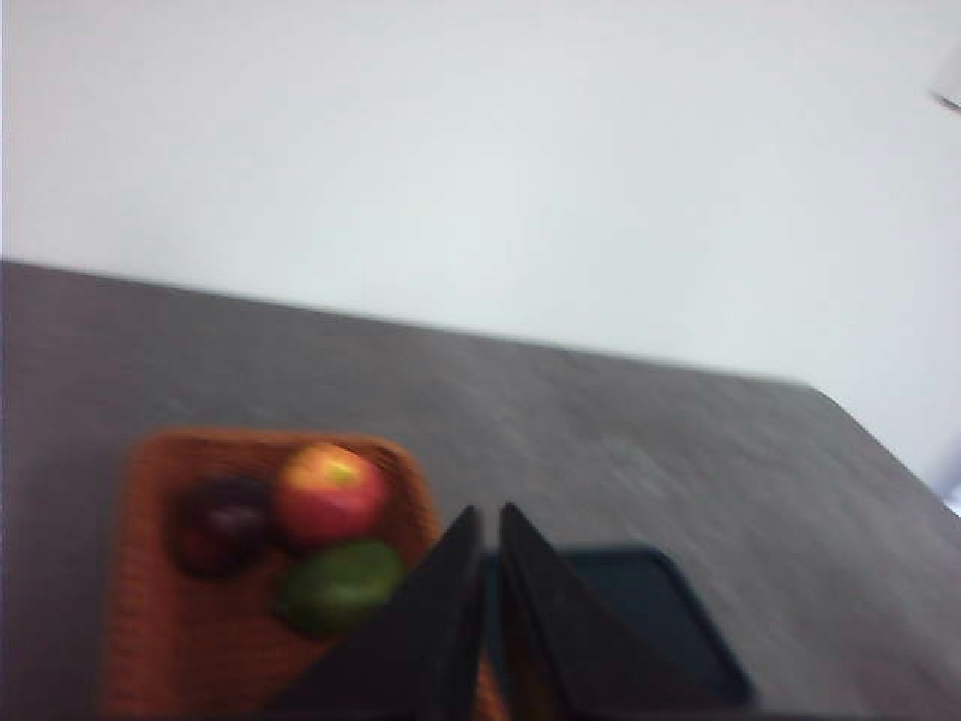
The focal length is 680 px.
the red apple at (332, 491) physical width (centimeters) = 7.3
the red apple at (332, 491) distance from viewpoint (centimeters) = 44.4
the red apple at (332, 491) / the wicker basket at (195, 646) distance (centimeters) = 11.5
